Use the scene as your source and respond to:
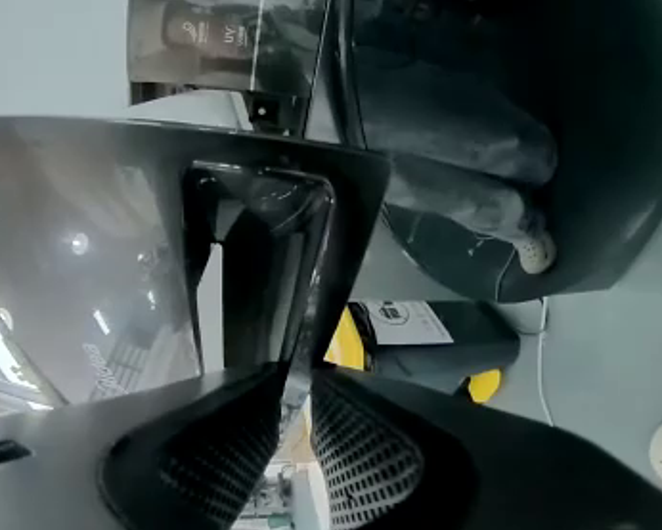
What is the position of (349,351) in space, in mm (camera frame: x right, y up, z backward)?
(38, -178, -596)

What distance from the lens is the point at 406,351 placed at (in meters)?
0.64

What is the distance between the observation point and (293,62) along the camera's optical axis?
151 mm

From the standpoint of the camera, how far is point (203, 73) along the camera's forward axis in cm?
14.7

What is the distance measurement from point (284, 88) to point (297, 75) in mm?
12

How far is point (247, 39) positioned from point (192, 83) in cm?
4.8

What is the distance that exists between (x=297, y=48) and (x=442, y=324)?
713 mm

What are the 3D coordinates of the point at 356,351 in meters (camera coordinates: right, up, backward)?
(0.053, -0.175, -0.588)

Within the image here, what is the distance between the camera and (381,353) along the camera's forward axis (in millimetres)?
617

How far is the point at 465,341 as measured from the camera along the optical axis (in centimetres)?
69.8

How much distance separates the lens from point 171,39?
0.13 metres

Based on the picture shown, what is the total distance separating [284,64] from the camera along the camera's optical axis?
0.15m

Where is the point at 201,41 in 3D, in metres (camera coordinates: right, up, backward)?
(-0.078, 0.137, -0.134)

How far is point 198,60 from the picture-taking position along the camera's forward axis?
141 millimetres

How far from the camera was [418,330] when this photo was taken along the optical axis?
0.69 meters
